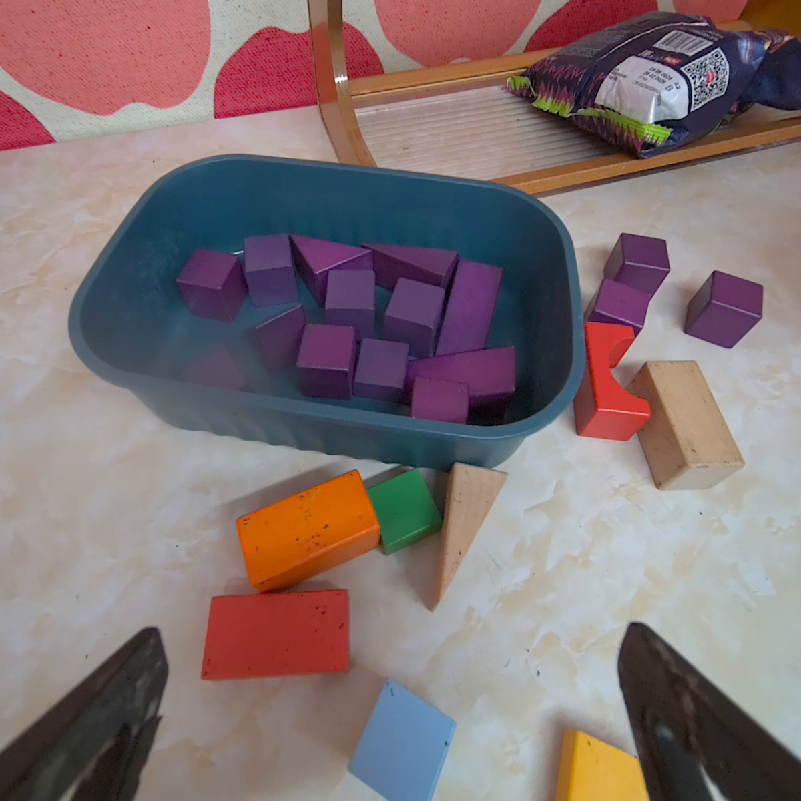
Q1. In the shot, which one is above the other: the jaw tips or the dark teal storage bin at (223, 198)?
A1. The dark teal storage bin at (223, 198).

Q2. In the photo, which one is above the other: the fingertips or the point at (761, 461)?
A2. The point at (761, 461).

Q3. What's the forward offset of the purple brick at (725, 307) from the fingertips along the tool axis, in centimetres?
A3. 20.0

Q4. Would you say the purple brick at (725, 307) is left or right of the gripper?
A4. right

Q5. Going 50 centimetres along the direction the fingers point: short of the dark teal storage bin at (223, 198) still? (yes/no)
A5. No.

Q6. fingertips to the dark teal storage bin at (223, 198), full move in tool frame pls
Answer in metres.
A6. 0.103 left; 0.061 up; 0.243 forward

